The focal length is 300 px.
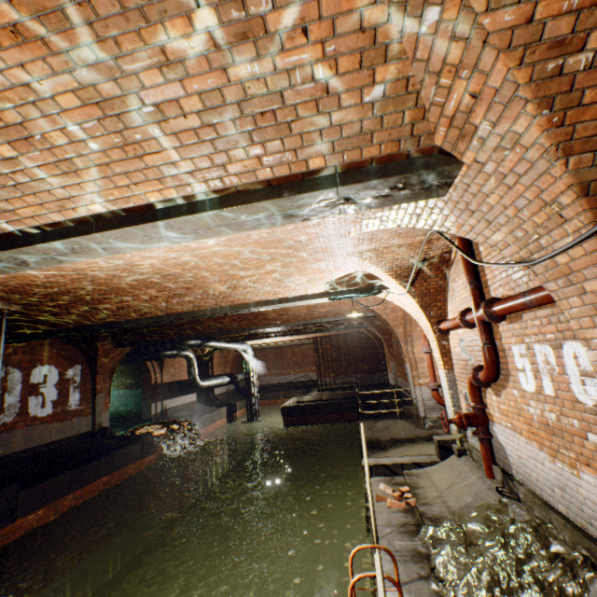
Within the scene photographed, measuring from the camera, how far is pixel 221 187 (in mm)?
2781

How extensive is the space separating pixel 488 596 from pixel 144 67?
557cm

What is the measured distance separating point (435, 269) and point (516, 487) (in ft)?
12.9

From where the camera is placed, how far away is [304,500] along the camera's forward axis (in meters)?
17.0

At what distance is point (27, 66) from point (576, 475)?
19.4 feet

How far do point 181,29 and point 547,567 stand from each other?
5731 millimetres

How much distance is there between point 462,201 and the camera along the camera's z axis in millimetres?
2957

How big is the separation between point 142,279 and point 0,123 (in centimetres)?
428

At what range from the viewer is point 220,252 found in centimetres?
509

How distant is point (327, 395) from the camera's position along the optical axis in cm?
2075

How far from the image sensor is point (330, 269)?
6535 mm

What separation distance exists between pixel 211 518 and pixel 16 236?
58.3ft

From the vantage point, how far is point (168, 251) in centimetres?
455

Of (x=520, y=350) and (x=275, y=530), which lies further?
(x=275, y=530)

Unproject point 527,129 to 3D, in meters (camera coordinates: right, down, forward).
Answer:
(1.50, -1.11, 1.96)

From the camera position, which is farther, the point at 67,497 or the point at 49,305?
the point at 67,497

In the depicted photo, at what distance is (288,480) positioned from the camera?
18594mm

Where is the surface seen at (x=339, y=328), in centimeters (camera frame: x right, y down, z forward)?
(235, 176, 1730)

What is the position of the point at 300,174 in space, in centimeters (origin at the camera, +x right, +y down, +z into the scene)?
(2, -112, 271)

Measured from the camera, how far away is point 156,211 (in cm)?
298

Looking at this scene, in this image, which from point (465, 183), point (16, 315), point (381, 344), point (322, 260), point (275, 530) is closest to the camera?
point (465, 183)

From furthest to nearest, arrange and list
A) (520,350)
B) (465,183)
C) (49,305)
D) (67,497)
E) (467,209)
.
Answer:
(67,497) > (49,305) > (520,350) > (467,209) > (465,183)

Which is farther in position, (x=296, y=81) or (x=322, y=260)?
(x=322, y=260)
